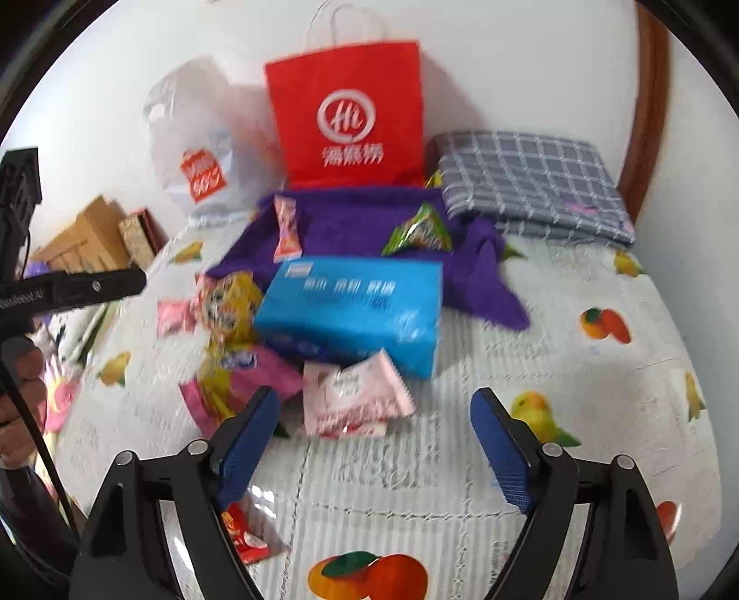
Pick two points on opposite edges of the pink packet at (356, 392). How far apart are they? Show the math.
Real size ~ 7.5 cm
Endpoints: (303, 401), (404, 384)
Apparent size = sqrt((404 - 303)**2 + (401 - 384)**2) = 102 px
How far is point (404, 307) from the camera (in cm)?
21.7
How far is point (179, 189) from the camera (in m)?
0.41
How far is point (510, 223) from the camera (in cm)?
34.6
